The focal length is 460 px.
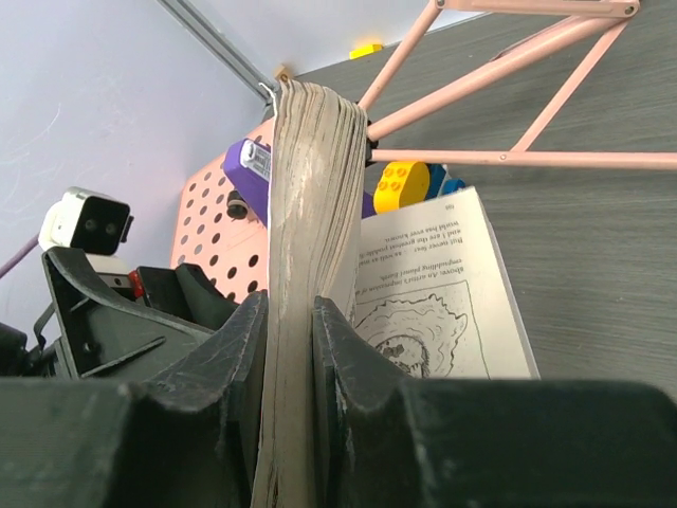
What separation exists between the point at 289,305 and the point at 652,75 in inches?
18.66

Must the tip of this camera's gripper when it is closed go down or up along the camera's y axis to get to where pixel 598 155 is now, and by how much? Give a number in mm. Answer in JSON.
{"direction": "up", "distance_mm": 97}

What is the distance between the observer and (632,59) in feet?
1.545

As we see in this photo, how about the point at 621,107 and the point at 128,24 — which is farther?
the point at 128,24

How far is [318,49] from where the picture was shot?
2.724 feet

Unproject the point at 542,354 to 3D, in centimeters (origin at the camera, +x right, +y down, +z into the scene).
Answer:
(16.8, 8.3, 39.4)

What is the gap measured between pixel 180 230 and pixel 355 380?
0.777 meters

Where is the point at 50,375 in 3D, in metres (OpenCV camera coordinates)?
(-0.189, 0.080, 0.282)

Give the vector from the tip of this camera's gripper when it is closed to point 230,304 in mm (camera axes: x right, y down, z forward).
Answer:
(-64, 20, 185)

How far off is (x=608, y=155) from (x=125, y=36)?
0.760 metres

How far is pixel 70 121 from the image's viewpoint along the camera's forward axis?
706 mm

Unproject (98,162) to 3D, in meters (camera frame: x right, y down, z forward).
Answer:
(-0.409, -0.156, 0.744)

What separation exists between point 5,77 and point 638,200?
81.1 cm

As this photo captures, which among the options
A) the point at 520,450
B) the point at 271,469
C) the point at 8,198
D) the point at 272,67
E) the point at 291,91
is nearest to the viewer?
the point at 520,450

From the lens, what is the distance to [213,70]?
2.937ft

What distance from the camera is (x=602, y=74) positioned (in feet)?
1.583

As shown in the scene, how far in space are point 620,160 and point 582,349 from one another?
15.1 centimetres

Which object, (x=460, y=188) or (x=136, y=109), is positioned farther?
(x=136, y=109)

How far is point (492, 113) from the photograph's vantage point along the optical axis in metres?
0.543

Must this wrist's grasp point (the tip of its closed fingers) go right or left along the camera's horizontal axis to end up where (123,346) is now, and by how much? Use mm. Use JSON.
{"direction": "left", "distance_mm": 100}

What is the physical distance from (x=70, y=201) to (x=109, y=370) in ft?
0.441

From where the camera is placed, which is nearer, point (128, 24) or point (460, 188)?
point (460, 188)

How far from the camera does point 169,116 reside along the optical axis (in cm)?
83.6

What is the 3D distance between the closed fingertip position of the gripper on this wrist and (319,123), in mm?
64

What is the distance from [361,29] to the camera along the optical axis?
2.483 ft

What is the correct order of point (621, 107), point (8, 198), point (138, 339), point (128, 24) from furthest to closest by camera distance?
point (128, 24) → point (8, 198) → point (621, 107) → point (138, 339)

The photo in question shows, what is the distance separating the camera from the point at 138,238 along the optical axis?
802 millimetres
